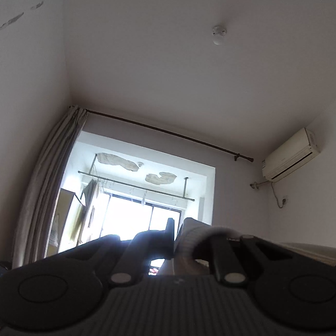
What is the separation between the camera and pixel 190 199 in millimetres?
3250

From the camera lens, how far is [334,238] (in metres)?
1.039

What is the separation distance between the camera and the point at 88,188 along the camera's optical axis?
9.197 feet

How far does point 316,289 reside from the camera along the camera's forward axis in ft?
0.133

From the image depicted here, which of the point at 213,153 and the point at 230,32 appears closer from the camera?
the point at 230,32

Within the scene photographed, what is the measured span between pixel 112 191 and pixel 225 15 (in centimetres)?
318.1

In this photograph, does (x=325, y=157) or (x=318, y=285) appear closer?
(x=318, y=285)

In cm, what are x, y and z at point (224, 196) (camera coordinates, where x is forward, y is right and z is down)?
(207.8, 62.8, 31.7)

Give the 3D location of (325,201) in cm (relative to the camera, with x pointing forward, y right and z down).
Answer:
(128.0, 139.3, 27.8)

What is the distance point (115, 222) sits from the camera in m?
3.337

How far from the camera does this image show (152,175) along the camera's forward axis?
3404 millimetres

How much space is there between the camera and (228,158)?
7.709 feet

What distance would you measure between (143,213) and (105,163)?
1161 mm

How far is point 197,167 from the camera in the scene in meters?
2.354

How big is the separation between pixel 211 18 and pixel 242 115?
1063 mm

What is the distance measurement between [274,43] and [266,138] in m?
1.153

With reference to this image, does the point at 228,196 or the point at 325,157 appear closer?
the point at 325,157
